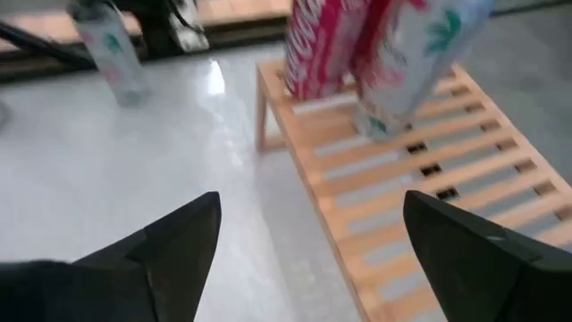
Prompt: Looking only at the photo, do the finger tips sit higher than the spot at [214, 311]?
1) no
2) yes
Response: 2) yes

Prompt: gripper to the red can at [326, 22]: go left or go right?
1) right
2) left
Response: 1) right

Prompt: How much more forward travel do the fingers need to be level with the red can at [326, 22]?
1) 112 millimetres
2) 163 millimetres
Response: 2) 163 millimetres

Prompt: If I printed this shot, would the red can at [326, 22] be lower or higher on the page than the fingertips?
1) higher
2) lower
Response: 1) higher

